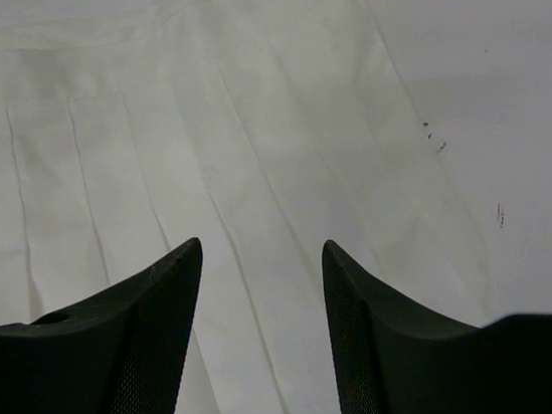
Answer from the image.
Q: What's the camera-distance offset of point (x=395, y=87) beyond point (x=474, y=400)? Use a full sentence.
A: Along the depth axis, point (x=395, y=87) lies beyond point (x=474, y=400) by 24.5 centimetres.
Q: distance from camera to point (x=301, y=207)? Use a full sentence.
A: Point (x=301, y=207) has a depth from the camera of 29.1 centimetres.
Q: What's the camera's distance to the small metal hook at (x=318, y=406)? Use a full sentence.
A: I can't answer that: there isn't a small metal hook in the photo.
